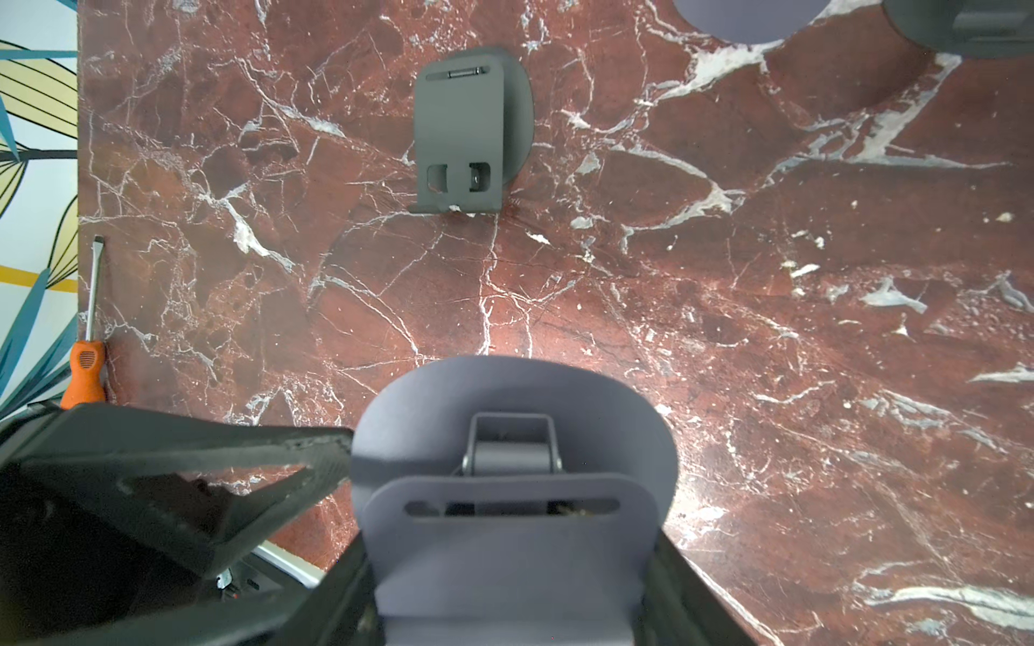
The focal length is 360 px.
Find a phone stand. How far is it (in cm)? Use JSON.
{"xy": [507, 550], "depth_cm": 7.5}
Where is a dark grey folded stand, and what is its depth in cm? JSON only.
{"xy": [464, 133], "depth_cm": 21.7}
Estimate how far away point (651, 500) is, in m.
0.075
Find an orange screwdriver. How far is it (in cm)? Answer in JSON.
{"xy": [87, 364], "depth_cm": 36.3}
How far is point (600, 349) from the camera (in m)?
0.226
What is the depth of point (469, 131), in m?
0.216
